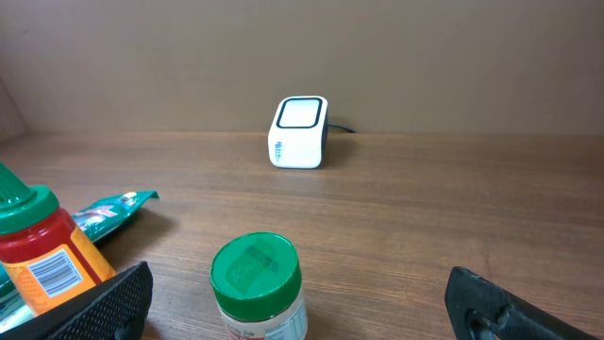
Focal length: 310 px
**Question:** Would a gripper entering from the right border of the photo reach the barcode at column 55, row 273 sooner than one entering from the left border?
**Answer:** no

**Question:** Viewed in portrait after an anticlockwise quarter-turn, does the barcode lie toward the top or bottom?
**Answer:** bottom

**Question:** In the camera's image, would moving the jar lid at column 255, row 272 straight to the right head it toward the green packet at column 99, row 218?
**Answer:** no

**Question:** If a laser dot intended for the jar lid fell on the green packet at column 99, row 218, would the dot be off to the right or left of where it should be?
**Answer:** left

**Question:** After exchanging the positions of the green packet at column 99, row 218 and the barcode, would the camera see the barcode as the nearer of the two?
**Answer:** no

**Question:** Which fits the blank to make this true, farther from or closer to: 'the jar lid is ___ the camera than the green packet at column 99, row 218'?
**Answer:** closer to

